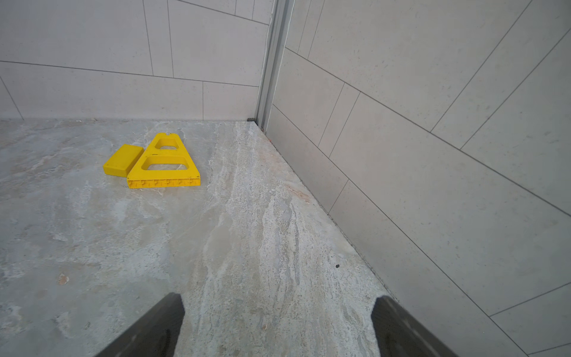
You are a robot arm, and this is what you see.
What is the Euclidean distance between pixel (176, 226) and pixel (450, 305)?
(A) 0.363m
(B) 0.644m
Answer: A
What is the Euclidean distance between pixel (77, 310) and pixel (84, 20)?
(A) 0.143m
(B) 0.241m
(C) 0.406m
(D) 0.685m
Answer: C
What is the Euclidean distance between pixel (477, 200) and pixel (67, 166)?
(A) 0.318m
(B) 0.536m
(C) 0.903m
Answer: B
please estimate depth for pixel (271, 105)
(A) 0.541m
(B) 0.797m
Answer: A
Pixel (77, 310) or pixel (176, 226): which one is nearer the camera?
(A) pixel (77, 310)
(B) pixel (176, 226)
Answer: A
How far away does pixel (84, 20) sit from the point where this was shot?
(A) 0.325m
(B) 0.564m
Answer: A
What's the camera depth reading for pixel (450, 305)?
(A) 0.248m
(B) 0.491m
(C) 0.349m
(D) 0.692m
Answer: A
